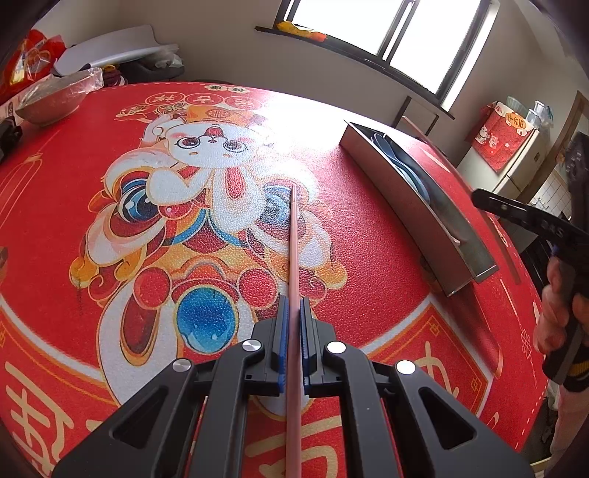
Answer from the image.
What depth does the camera see the red table mat at x=387, y=294 at? A rough figure will do.
Answer:
16 centimeters
how much behind the surface at x=307, y=327 is the pink chopstick at x=293, y=257
A rough figure will do.
Answer:
6 centimeters
How much more distant than the surface at x=197, y=112 is the surface at x=431, y=150? A rough figure will do.
Answer:
34 centimeters
Depth-wise, which is further back, the surface at x=219, y=224 or the surface at x=413, y=139?
Answer:
the surface at x=413, y=139
How much is the distance from the red table mat at x=387, y=294 to the pink chopstick at x=293, y=257? A rough figure will do.
Answer:
8 centimeters
How far away from the viewer does the surface at x=419, y=295 sit? A rough figure will do.
Answer:
17 centimeters
What's the distance from my viewpoint to the surface at x=260, y=370? A rough figure will do.
Answer:
7 centimeters
